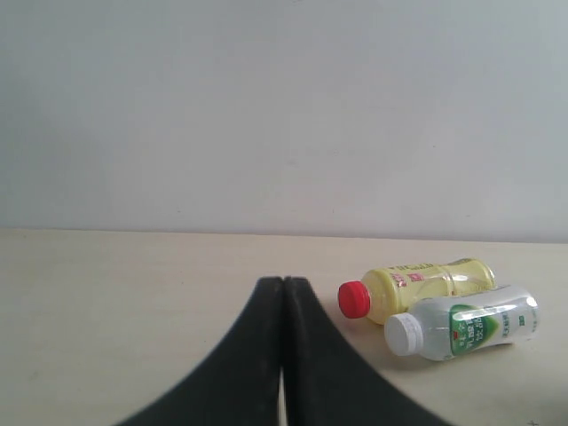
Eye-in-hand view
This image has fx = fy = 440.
Question: Would telling the robot to swing its gripper rightward in the camera frame send it toward it or away from it, with respect to the white bottle seen at [440, 328]?
Answer: Toward it.

Question: If a crop mistakenly cut the green label seen at [472, 327] out of the photo, which half was kept, right or left?
Answer: Left.

Question: Which of the image's two halves, right or left, should you print if you want the white bottle seen at [440, 328] in the print?
Answer: Right.

Question: If you widened the canvas to add room next to the green label seen at [472, 327] on the side away from the red cap seen at [353, 297], which edge would you extend, right or left?
Answer: Right.

